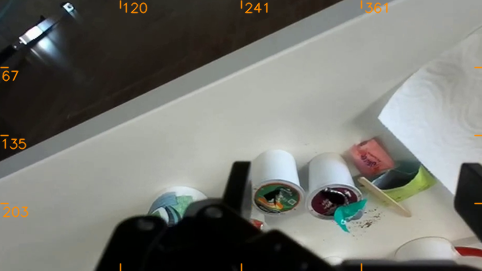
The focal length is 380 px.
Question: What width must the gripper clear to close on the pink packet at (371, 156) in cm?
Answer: 3.3

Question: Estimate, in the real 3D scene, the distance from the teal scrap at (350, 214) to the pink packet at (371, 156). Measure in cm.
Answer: 5.7

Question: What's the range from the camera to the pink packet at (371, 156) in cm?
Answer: 35.2

